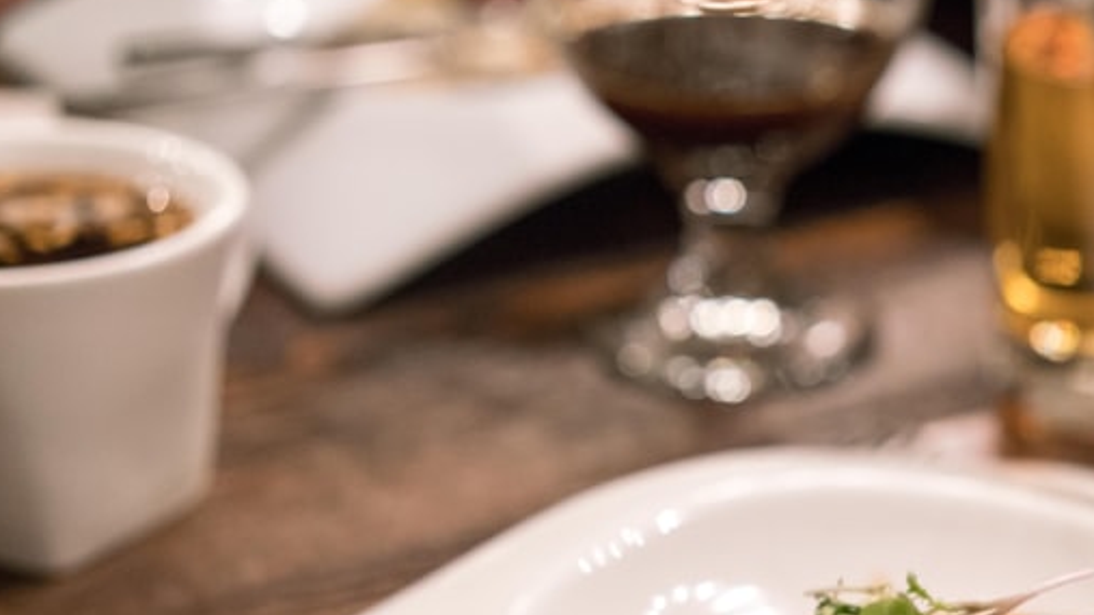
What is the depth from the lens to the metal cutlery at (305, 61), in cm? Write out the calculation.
Opposite edges: (58, 92), (548, 48)
Physical span parallel to the image plane ≈ 12.8 cm
Apparent span = sqrt((548 - 58)^2 + (92 - 48)^2) = 492 px
Focal length ≈ 3440 px
Distance from the camera = focal length * physical span / apparent span = 3440 * 12.8 / 492 = 89.5 cm
